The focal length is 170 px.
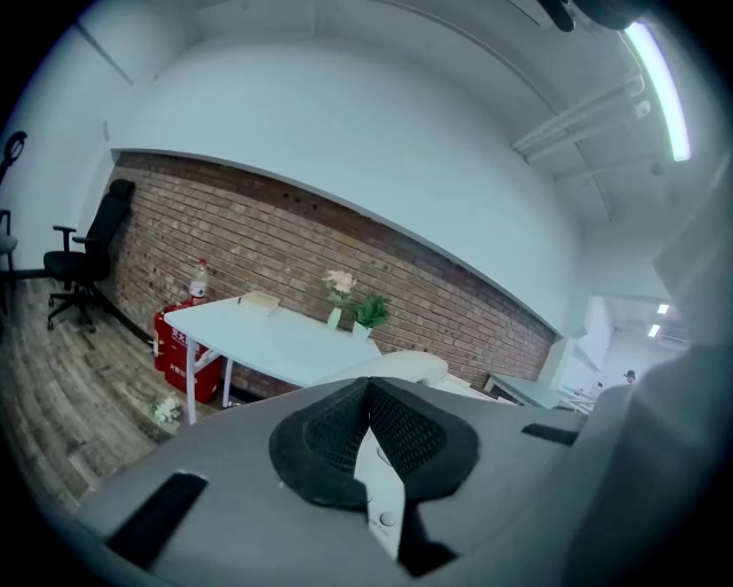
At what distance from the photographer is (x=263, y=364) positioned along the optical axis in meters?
0.397

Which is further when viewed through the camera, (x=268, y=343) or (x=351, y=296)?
(x=351, y=296)

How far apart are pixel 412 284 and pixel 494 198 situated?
35.52 inches

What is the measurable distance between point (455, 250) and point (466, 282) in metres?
0.329

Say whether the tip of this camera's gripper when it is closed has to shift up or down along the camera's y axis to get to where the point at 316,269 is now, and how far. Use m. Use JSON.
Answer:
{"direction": "up", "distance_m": 0.189}

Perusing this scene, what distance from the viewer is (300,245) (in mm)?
945

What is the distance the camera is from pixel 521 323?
4.446 feet

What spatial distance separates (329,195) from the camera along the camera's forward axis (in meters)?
0.844

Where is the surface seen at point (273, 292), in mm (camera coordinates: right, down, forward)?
(-549, -3, 936)

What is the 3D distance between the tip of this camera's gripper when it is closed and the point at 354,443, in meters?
0.047

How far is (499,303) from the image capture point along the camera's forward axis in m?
1.260

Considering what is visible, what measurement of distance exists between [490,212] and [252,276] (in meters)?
1.621

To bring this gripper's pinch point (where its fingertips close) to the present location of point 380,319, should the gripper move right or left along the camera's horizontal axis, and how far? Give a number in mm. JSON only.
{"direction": "right", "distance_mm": 63}

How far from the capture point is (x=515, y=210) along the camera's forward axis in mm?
1057

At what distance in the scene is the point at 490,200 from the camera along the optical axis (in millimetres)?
1001

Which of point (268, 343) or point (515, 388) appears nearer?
point (268, 343)

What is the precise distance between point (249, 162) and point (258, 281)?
27.13 inches

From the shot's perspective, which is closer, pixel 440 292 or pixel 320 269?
pixel 320 269

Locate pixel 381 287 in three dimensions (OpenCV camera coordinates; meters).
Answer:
(0.090, -0.038, 1.054)

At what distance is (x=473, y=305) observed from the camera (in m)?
1.203

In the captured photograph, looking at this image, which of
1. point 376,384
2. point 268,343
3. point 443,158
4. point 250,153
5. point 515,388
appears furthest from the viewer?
point 515,388

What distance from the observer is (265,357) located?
426 mm

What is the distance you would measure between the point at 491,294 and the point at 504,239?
0.446 meters

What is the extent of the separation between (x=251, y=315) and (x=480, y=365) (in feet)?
5.525

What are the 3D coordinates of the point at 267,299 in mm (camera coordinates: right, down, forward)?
(-513, 33, 816)

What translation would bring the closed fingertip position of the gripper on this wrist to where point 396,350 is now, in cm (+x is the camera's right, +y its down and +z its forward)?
(18.8, 32.5, 99.9)

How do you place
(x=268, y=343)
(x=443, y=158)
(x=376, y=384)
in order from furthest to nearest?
1. (x=443, y=158)
2. (x=268, y=343)
3. (x=376, y=384)
